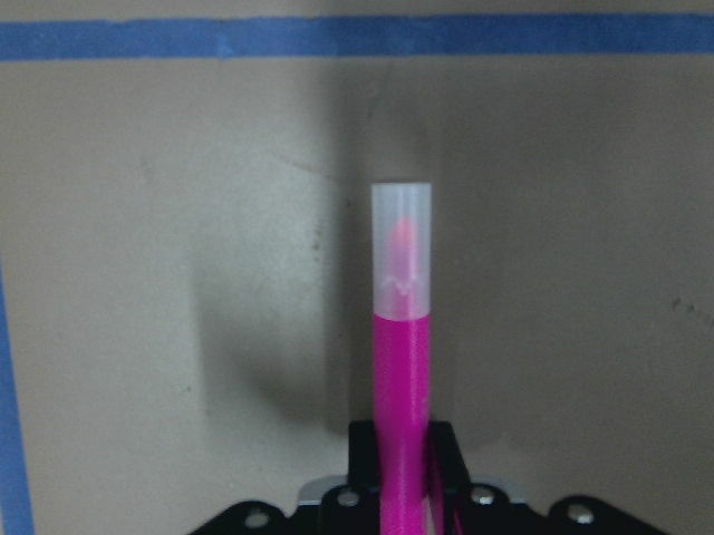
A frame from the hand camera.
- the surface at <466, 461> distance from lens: 164 millimetres
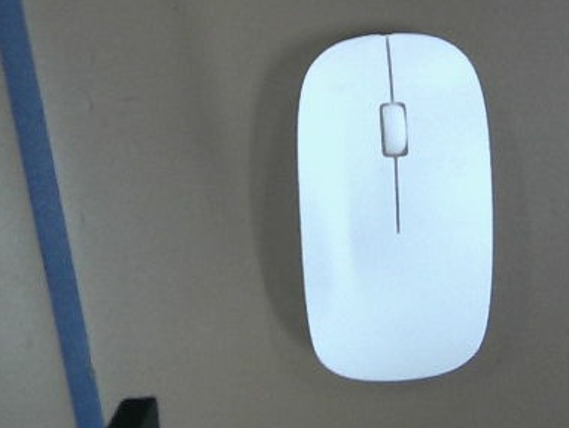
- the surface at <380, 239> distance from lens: 204 millimetres
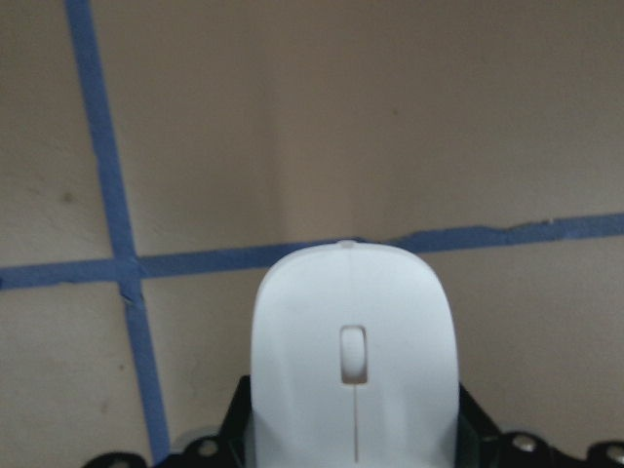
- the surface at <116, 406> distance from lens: 208 millimetres
